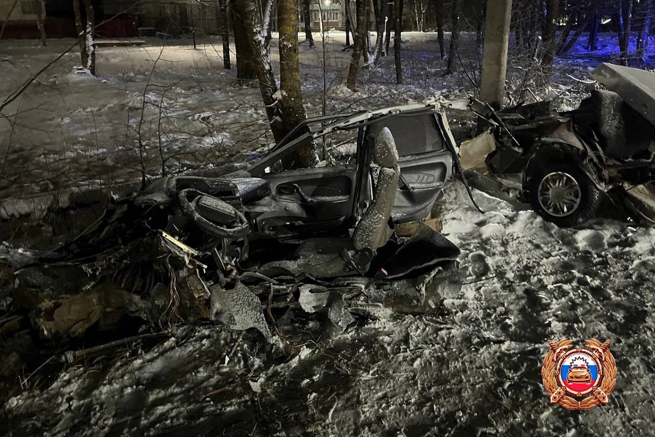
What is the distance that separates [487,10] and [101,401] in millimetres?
8111

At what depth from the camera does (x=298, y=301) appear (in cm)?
350

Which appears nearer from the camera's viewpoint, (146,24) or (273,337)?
(273,337)

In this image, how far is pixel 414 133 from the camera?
479cm

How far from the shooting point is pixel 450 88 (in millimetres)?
15430

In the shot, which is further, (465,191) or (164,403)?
(465,191)

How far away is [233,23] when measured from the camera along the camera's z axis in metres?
14.6

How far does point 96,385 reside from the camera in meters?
3.20

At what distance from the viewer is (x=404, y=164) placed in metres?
4.70

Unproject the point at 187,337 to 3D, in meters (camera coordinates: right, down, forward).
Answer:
(-1.11, 0.95, 3.66)

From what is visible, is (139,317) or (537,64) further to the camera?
(537,64)

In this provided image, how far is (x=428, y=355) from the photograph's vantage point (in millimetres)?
3406

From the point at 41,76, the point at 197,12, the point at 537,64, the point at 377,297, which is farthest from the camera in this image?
the point at 197,12

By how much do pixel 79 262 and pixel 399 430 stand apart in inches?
97.3

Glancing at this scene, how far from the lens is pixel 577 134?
211 inches

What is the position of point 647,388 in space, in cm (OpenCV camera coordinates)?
(207, 110, 298)

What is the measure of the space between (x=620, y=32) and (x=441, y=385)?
84.0ft

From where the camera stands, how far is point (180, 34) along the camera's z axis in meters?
29.8

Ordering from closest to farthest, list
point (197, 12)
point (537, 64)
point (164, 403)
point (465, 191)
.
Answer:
point (164, 403) → point (465, 191) → point (537, 64) → point (197, 12)

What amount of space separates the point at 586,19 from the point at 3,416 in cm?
2663

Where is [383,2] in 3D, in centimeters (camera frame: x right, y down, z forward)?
(240, -917, 1958)

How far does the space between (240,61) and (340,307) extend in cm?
1233

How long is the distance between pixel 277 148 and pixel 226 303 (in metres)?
1.95
